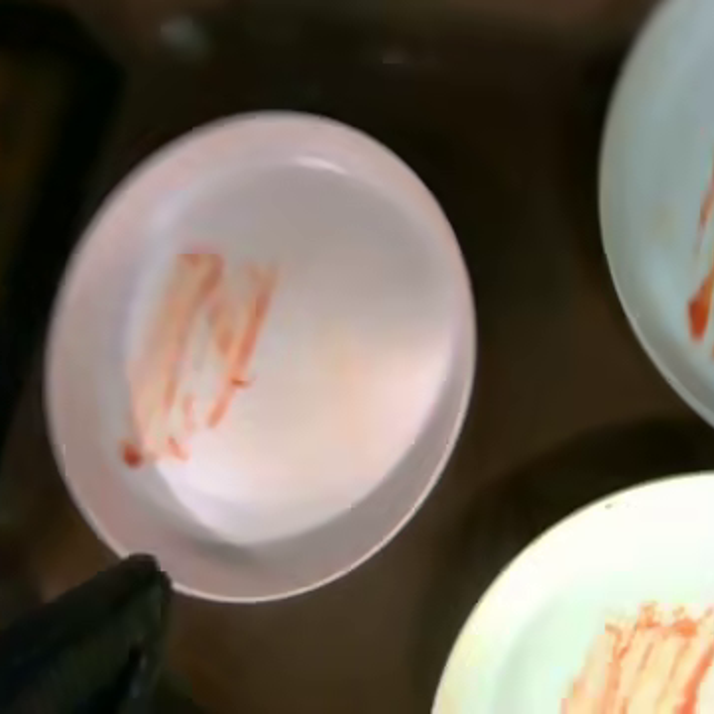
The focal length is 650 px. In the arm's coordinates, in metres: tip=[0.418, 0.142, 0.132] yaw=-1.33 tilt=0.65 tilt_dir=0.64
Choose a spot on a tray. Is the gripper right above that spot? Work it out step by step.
Tray: at (546, 457)
Going straight down, the gripper lands at: (553, 515)
Offset right in the picture ≈ -0.002 m
Offset up in the picture ≈ 0.021 m
Picture right, in the arm's axes = (cos(yaw), sin(yaw)) = (cos(-1.33), sin(-1.33)) = (0.238, -0.971)
Picture up, in the arm's axes = (-sin(yaw), cos(yaw)) = (0.971, 0.238)
Move = offset right × picture right + offset up × picture up = -0.002 × (0.238, -0.971) + 0.021 × (0.971, 0.238) = (0.020, 0.007) m
New position = tip + move = (0.418, 0.142) + (0.020, 0.007) = (0.438, 0.149) m
Distance to move = √(0.020² + 0.007²) = 0.021 m
Lined up (within 0.02 m)? 0.021 ≥ 0.02, so no
